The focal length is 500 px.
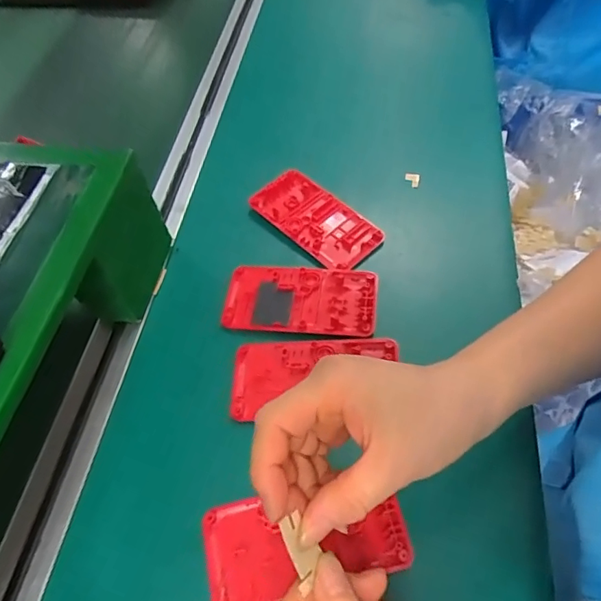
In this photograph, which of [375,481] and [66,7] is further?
[66,7]

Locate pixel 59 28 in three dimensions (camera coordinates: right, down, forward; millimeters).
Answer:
(-358, -404, 747)

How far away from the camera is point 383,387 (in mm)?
222

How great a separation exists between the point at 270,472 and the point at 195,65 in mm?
726

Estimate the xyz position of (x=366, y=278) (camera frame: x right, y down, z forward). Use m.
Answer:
(0.054, -0.018, 0.414)

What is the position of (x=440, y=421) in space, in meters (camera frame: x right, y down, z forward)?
(0.062, 0.054, 0.223)

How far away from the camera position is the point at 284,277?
16.60 inches

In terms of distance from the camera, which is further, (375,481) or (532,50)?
(532,50)

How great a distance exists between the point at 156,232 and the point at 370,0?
51.0 centimetres

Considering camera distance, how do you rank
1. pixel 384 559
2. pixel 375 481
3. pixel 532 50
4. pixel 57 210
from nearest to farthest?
pixel 375 481 < pixel 384 559 < pixel 57 210 < pixel 532 50

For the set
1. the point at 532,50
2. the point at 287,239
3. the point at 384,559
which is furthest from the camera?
the point at 532,50

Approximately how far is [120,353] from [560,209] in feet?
2.049

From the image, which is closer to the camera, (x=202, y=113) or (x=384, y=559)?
(x=384, y=559)

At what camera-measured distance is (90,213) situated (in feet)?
1.150

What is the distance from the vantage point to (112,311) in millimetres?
403

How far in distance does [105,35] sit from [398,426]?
0.763 meters

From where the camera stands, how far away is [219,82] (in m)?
0.613

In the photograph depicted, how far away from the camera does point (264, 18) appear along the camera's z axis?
784 mm

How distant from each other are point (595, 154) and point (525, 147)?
104 millimetres

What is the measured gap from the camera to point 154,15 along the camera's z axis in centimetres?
73.3

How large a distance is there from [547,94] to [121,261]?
27.45 inches

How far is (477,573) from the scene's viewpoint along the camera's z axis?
29.9cm

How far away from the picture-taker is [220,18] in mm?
808
